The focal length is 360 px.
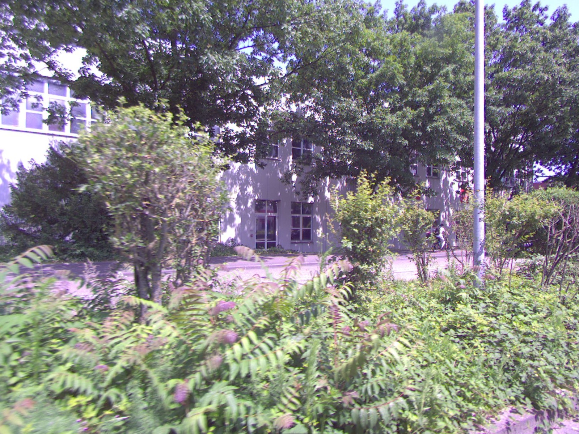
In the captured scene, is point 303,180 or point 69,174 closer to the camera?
point 69,174

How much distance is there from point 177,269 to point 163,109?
139cm

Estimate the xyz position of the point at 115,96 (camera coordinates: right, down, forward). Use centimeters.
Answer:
(-128, -86, 267)

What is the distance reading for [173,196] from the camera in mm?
2805

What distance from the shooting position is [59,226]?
1398cm

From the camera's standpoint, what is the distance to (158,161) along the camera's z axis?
2.58 metres

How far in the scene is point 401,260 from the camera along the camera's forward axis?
600 inches

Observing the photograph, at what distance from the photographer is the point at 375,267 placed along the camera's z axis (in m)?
4.25

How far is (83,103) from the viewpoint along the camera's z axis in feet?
8.58

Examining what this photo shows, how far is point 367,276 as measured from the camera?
418 cm

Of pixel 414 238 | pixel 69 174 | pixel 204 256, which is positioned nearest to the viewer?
pixel 204 256

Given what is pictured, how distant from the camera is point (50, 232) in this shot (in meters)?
14.0

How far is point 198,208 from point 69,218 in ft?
42.1

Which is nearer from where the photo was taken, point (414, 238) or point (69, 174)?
point (414, 238)

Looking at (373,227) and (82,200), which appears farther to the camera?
(82,200)

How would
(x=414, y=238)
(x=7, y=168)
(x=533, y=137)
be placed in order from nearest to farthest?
1. (x=414, y=238)
2. (x=7, y=168)
3. (x=533, y=137)

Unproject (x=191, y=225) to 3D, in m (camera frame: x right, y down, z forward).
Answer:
(-0.96, 0.08, 3.51)

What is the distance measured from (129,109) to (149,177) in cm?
58

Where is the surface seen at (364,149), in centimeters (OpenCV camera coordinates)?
(372, -317, 1748)

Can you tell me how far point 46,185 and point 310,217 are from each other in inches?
700

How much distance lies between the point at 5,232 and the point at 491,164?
28.4 metres

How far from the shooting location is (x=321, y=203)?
2867 centimetres

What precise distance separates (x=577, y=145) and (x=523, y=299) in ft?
123
